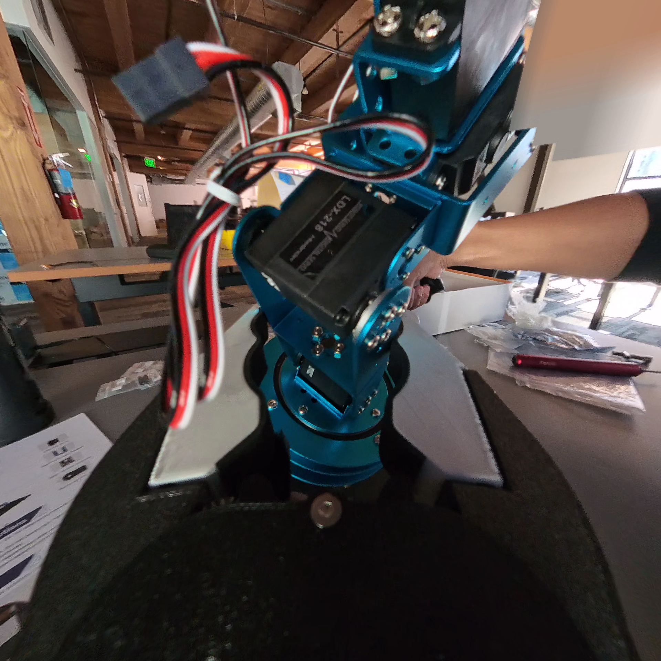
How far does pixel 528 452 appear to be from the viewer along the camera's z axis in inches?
2.59

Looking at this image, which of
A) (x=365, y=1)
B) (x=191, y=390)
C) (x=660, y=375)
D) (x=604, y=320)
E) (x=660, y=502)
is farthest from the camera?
(x=365, y=1)

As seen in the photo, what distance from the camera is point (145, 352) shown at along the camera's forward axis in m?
0.46

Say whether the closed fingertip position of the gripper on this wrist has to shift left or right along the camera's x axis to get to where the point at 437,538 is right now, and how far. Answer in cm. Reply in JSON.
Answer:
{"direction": "right", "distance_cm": 1.8}

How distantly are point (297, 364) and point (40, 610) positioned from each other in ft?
0.46

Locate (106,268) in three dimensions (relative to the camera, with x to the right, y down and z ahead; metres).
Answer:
(-0.822, -0.227, 1.018)

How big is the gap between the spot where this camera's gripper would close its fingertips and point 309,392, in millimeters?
63

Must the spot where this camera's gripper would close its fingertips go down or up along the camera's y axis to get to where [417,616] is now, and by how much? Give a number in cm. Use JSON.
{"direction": "down", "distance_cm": 5.6}

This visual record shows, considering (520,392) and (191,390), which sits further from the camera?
(520,392)

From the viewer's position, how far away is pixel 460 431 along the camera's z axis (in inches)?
2.78

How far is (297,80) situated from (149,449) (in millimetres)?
5106

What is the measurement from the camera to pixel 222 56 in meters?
0.07

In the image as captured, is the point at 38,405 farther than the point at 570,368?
No

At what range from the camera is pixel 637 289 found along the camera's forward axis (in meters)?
3.60

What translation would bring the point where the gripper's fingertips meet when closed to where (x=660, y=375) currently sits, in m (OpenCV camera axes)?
(0.488, 0.081, 0.258)

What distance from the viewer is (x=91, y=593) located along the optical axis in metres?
0.04

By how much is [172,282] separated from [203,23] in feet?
20.09

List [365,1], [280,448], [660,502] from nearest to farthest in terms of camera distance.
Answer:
[280,448], [660,502], [365,1]

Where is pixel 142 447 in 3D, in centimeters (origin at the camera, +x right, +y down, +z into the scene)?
(-4.5, 2.8, 6.7)

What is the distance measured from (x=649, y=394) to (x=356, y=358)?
0.50 metres

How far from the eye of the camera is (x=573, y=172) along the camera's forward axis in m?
4.97

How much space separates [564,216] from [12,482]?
58.9 centimetres

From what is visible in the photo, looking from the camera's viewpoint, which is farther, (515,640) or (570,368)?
(570,368)

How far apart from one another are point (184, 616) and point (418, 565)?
0.117 ft

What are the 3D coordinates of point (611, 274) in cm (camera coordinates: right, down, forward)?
(30.4, -6.0, 30.0)

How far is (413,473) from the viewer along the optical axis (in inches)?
2.70

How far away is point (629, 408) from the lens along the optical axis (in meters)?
0.33
